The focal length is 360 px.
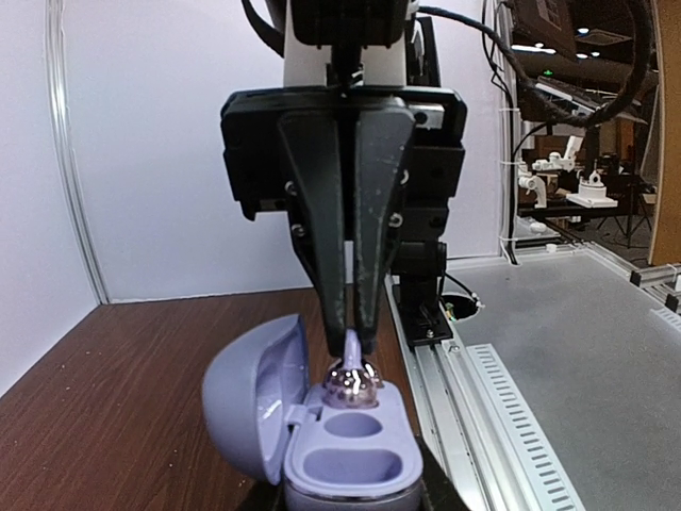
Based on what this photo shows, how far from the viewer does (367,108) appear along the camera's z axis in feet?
0.385

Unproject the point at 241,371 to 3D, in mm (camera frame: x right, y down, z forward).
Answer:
(-20, 19, 62)

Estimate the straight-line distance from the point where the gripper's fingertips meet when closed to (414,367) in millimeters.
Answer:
387

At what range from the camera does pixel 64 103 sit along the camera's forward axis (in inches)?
24.30

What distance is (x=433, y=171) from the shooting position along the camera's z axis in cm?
15.2

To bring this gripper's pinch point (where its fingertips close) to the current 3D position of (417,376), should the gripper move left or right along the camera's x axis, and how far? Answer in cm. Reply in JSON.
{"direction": "right", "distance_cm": 8.7}

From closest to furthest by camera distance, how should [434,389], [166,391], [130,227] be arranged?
[434,389]
[166,391]
[130,227]

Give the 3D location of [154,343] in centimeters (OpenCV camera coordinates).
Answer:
(-35.1, 13.9, 56.9)

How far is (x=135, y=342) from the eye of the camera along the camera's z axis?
57.8 cm

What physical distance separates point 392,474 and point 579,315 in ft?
1.935

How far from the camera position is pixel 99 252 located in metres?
0.767

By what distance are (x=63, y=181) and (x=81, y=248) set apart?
0.587 feet

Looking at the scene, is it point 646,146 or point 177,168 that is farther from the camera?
point 646,146

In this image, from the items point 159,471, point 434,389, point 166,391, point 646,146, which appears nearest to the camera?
point 159,471

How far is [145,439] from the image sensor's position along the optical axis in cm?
35.5

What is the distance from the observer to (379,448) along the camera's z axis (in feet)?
0.208

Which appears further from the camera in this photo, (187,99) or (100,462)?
(187,99)

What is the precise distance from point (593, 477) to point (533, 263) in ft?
1.830

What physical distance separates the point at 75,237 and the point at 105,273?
12.6 cm

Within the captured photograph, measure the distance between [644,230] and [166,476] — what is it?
4.622 meters

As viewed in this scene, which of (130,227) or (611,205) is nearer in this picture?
(130,227)

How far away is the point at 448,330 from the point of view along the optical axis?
52.1 centimetres

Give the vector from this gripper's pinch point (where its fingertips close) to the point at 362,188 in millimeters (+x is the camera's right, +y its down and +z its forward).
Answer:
(3, -76, 10)

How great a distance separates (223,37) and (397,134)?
71.3cm

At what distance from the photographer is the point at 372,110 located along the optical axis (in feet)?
0.381

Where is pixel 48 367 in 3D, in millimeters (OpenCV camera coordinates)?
(-575, 193, 496)

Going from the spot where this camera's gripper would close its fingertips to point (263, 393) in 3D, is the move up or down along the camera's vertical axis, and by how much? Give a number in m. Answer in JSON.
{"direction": "up", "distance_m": 0.027}
